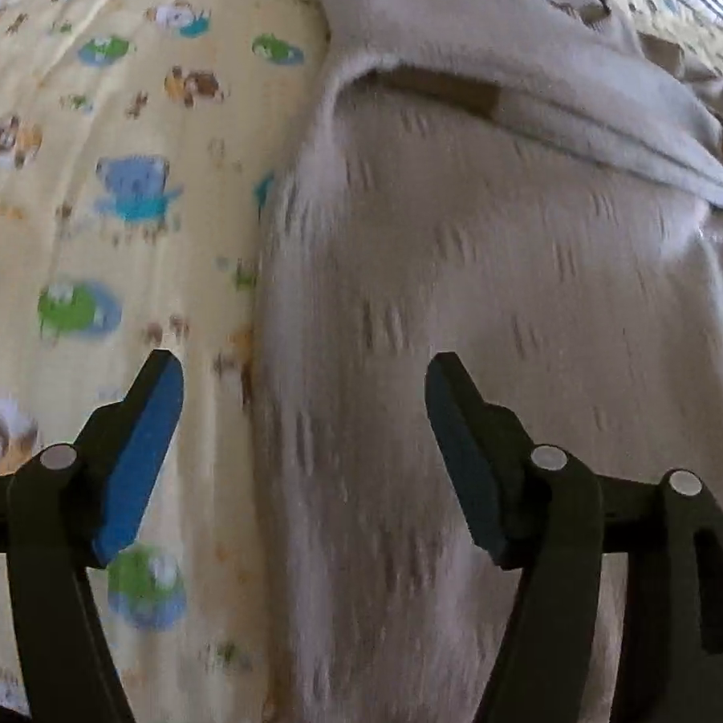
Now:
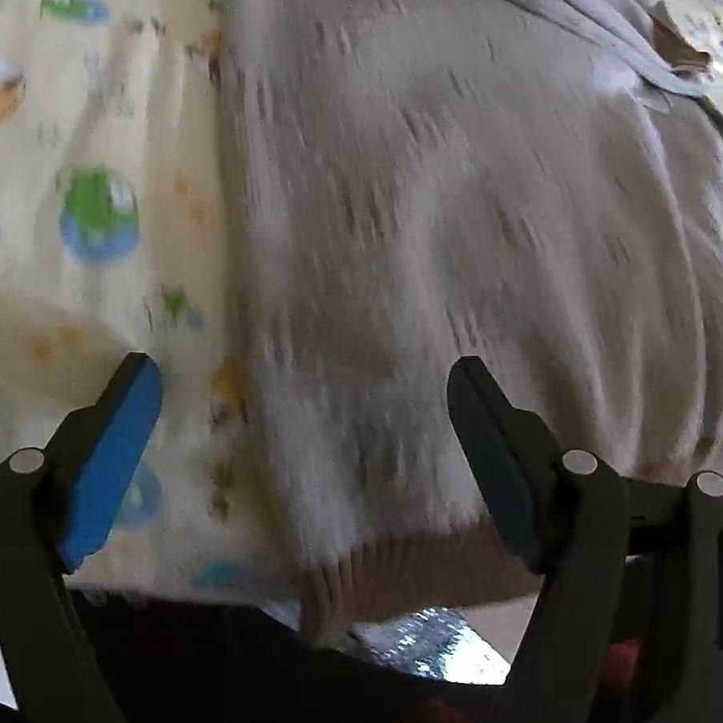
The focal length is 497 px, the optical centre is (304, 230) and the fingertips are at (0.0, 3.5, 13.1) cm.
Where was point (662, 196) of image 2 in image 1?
[721, 374]
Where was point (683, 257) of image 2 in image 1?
out of view
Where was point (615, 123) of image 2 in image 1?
[682, 306]
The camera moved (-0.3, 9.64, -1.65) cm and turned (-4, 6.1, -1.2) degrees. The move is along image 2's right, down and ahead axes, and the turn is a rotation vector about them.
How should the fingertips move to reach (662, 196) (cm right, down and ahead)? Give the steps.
Match in image 1: (721, 374)
Lens distortion: too large to triangulate
Depth by eye ≈ 21.6 cm
Right of the camera ≈ 19.3 cm
Down from the camera ≈ -1.9 cm
From the fingertips = (right, down, depth) − fingertips = (19.3, -1.9, 21.6) − (0.0, 3.5, 13.1) = (19.3, -5.4, 8.5) cm
Is that point where the fingertips would close? no
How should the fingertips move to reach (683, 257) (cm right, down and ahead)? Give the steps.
Match in image 1: out of view, so can't triangulate
Depth by eye ≈ 19.6 cm
Right of the camera ≈ 19.0 cm
Down from the camera ≈ 1.3 cm
From the fingertips = (right, down, depth) − fingertips = (19.0, 1.3, 19.6) − (0.0, 3.5, 13.1) = (19.0, -2.2, 6.5) cm
Is that point where the fingertips would close? no
